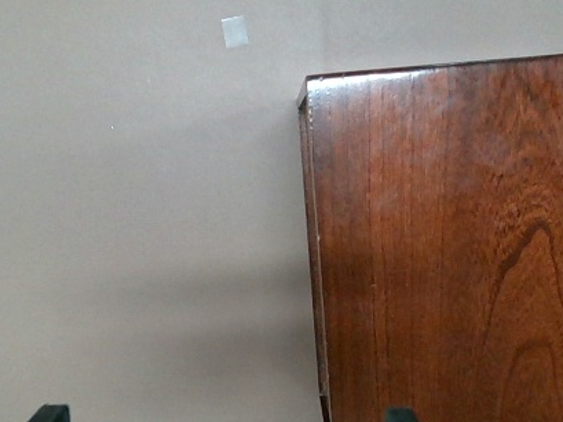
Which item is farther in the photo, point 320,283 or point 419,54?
point 419,54

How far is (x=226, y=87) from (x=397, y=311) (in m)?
0.307

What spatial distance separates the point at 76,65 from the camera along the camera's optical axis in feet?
1.841

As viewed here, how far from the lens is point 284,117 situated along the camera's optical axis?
0.572 metres

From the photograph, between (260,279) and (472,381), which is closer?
(472,381)

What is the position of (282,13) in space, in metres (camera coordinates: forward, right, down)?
(0.559, 0.001, -0.206)

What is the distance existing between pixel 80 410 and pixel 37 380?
0.061 meters

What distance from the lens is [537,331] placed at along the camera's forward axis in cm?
39.2

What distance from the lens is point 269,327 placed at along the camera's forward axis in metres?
0.599

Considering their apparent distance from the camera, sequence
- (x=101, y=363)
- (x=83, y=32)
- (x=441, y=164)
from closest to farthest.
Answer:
(x=441, y=164) < (x=83, y=32) < (x=101, y=363)

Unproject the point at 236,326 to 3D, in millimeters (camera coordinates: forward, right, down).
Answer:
(598, -52, 131)

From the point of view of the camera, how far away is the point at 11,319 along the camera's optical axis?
0.593m

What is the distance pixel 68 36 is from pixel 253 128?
218mm

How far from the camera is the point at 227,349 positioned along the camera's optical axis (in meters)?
0.601

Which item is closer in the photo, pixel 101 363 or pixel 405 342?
pixel 405 342

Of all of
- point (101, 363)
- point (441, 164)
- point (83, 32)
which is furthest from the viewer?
point (101, 363)

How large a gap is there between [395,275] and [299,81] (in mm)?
267

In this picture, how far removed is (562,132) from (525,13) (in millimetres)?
250

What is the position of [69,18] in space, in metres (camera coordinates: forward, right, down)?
(0.555, -0.223, -0.202)

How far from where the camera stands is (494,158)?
1.231ft

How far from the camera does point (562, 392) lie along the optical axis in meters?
0.398

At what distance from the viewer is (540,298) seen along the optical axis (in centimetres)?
38.8

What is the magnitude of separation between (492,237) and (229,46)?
333 millimetres
